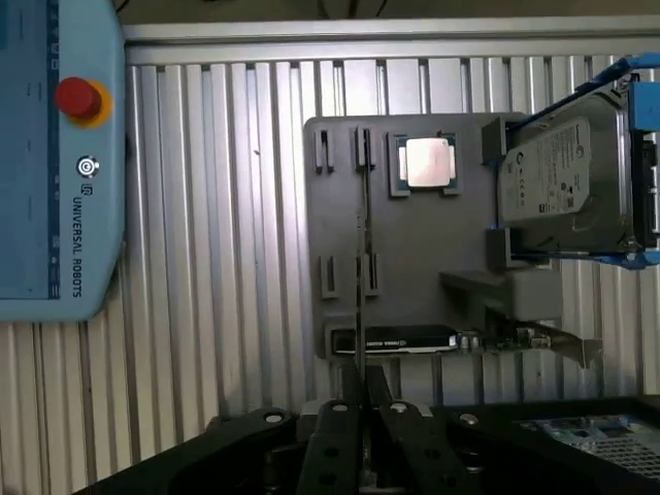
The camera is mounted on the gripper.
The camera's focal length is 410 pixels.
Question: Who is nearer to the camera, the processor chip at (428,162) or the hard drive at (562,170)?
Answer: the hard drive

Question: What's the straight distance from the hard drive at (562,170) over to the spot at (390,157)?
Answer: 136 mm

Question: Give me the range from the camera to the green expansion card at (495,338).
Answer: 307 mm

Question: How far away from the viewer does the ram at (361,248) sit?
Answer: 363 mm

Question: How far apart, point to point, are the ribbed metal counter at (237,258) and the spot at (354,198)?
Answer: 118 mm

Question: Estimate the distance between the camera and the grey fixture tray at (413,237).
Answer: 367 mm

